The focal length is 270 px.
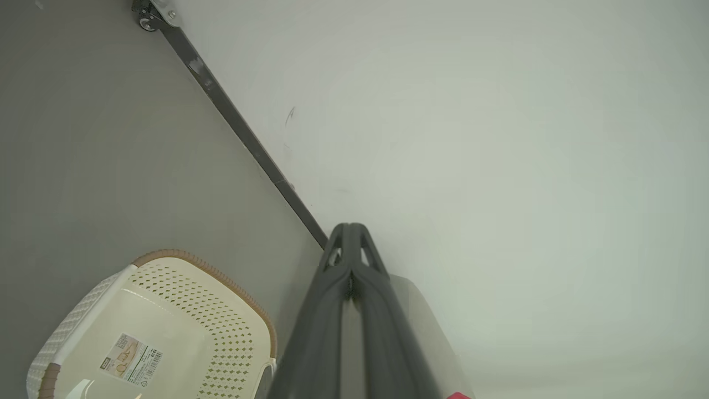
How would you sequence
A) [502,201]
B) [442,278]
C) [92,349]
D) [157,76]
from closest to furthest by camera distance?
[92,349] < [157,76] < [502,201] < [442,278]

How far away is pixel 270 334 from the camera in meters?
0.514

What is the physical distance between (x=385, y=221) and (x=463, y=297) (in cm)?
49.5

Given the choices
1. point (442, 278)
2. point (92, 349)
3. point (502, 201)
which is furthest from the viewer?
point (442, 278)

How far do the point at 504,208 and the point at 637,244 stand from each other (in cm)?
43.6

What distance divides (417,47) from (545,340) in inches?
52.09

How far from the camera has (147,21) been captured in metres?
0.594

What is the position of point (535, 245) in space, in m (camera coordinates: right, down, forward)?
(0.591, 0.110, 0.866)

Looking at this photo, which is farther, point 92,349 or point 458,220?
point 458,220

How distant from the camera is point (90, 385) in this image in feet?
1.227

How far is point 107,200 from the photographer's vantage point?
466 mm

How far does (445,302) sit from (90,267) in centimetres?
113.5

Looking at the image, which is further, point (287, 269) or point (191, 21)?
point (287, 269)

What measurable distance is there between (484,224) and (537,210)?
0.497 ft

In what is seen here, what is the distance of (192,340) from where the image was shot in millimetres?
523

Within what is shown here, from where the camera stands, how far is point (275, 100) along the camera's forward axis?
0.734m

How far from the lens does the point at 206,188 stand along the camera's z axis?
663 millimetres

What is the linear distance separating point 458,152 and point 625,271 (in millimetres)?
733

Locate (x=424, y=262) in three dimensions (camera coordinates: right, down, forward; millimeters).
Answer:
(265, 194, 1018)

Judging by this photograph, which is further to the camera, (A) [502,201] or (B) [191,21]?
(A) [502,201]

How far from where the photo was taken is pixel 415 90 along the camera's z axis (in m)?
0.660

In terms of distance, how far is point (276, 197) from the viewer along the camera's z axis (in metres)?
0.896

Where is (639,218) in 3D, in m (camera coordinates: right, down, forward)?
(0.824, 0.018, 0.737)
